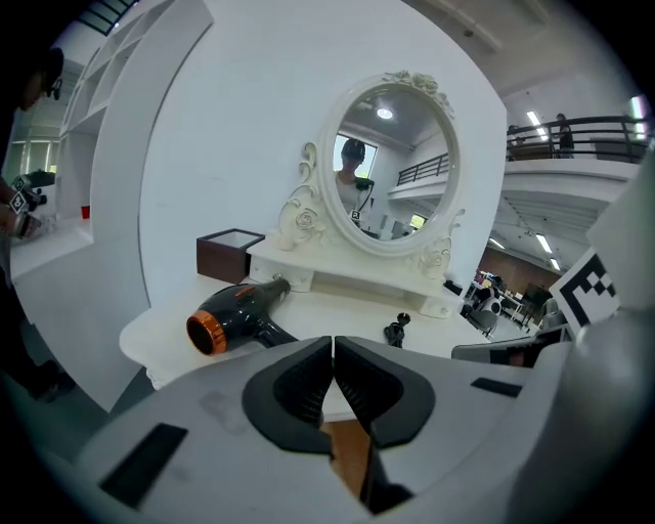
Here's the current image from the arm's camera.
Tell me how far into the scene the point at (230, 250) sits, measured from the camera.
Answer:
33.1 cm
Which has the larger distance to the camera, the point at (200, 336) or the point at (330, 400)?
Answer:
the point at (330, 400)
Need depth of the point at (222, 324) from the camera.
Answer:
14.9 cm
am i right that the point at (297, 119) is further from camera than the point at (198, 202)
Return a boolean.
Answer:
false
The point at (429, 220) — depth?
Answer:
51.7 cm
